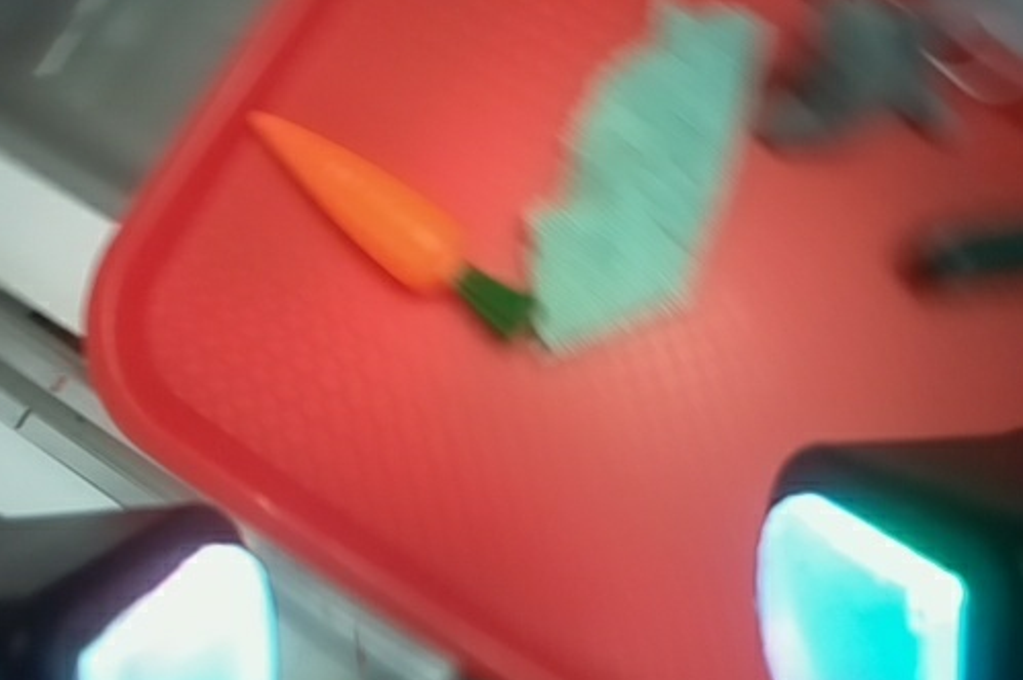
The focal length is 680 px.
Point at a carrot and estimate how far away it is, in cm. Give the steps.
Pixel: (357, 205)
Opposite edges: (264, 113), (520, 331)
Apparent size = √((520 - 264)² + (331 - 113)²) = 336 px
Real size ≈ 12.3 cm
Distance = focal length · real size / apparent size = 680 · 12.3 / 336 = 24.9 cm
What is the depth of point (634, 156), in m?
0.247
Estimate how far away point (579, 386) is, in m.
0.238
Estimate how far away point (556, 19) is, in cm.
25.7
